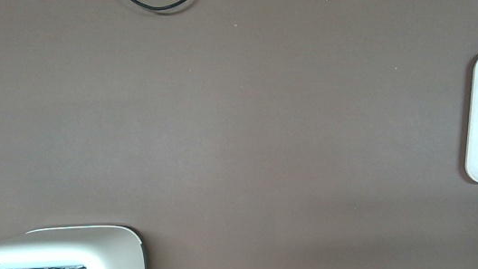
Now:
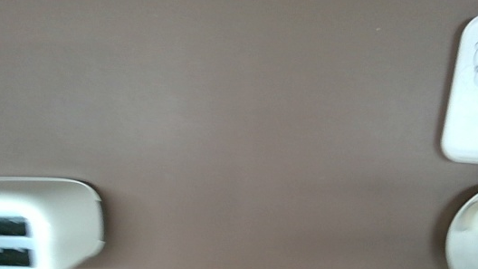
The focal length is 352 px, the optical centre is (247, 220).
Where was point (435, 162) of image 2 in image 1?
[462, 185]
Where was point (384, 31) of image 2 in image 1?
[401, 69]
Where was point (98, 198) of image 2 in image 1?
[140, 242]
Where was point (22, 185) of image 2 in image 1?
[71, 234]
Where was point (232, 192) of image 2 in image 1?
[269, 227]
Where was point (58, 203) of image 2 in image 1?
[110, 249]
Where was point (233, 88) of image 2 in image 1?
[265, 130]
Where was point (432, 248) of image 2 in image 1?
[466, 268]
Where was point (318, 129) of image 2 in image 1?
[347, 163]
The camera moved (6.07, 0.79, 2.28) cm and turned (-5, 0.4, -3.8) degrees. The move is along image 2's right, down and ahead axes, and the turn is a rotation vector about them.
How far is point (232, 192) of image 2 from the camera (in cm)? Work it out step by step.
In image 1: (269, 227)
Lens distortion: small
With the camera's turn undone = (269, 227) rotated by (5, -0.4, 3.8) degrees = (267, 198)
Parallax in x = 267 - 232 = 35 px
Pixels from centre = 267 - 247 = 20 px
Depth = (focal length × move right - pixels from centre × move ahead) / parallax = (352 × 6.07 - 20 × 2.28) / 35 = (2136.64 - 45.6) / 35 = 2091.04 / 35 = 59.7 cm
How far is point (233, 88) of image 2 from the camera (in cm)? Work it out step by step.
In image 1: (265, 130)
Lens distortion: small
With the camera's turn undone = (265, 130) rotated by (5, -0.4, 3.8) degrees = (270, 98)
Parallax in x = 270 - 233 = 37 px
Pixels from centre = 270 - 247 = 23 px
Depth = (focal length × move right - pixels from centre × move ahead) / parallax = (352 × 6.07 - 23 × 2.28) / 37 = (2136.64 - 52.44) / 37 = 2084.2 / 37 = 56.3 cm
